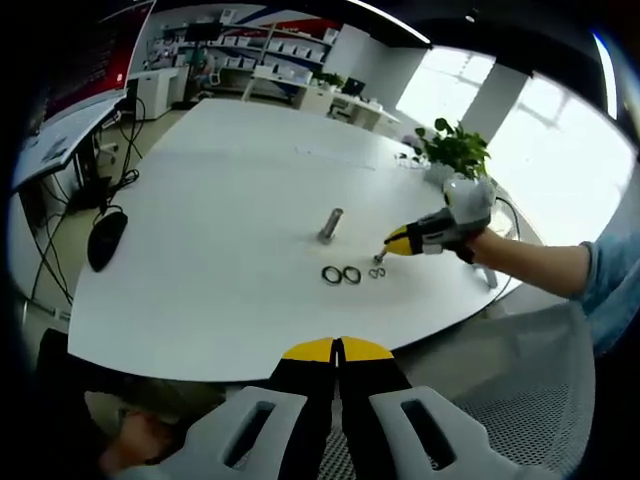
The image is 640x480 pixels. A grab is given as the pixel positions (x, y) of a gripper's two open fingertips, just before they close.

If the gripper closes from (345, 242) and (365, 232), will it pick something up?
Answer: No

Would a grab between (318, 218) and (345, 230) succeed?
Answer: Yes

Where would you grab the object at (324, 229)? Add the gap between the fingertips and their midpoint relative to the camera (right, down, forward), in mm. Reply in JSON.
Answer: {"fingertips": [[322, 219], [342, 229]], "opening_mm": 39, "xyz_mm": [-2, -33, 364]}

